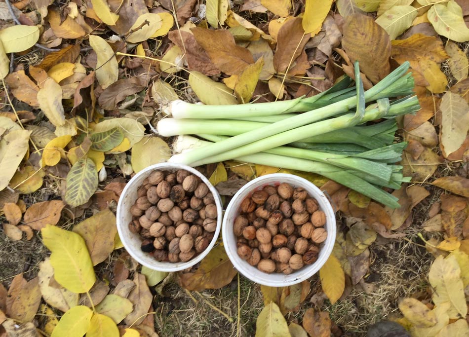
Input: Measure longest side of the yellow leaf at column 69, row 259. Reply in plain English.
Output: About 157mm.
Input: I'm curious how wide the white plastic bucket at column 232, row 238 is. Reply in plain English.
Output: I'd put it at 219mm.
Input: Could you tell me how long the brown leaf at column 367, row 46 is in the real world? Reply in plain English.
Output: 139mm, roughly.
Input: How wide does the hand have to open to take the yellow leaf at column 69, row 259? Reply in plain English.
Output: It's about 79mm across.
